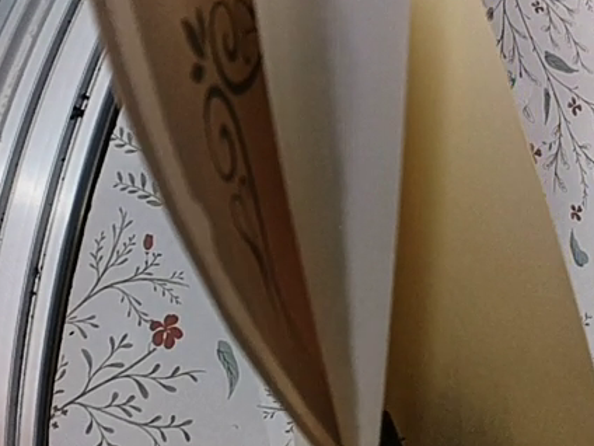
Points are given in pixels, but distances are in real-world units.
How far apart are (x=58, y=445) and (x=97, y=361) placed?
5.9 cm

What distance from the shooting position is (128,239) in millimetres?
253

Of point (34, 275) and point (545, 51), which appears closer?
point (34, 275)

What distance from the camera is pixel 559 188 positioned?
0.300 meters

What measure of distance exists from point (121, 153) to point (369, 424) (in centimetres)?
23.3

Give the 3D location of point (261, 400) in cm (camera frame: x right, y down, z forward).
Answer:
(-2.1, 9.8, 25.4)

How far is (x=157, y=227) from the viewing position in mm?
256

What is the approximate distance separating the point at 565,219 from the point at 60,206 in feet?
1.065

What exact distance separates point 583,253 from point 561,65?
14.6 centimetres

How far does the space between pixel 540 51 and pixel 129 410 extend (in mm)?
368

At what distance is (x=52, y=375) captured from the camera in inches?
9.34

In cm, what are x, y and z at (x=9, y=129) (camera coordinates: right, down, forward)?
(-17.3, -5.1, 24.7)

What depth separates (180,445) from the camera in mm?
243

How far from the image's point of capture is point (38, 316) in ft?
0.786

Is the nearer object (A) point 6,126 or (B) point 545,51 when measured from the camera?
(A) point 6,126

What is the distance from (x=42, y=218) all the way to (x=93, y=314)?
0.061 meters

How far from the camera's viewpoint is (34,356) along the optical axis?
23.6 cm

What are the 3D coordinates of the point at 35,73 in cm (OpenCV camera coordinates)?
(-16.2, -8.6, 25.3)

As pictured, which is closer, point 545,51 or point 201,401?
point 201,401

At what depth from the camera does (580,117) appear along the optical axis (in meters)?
0.311

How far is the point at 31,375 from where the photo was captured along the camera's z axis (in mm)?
235
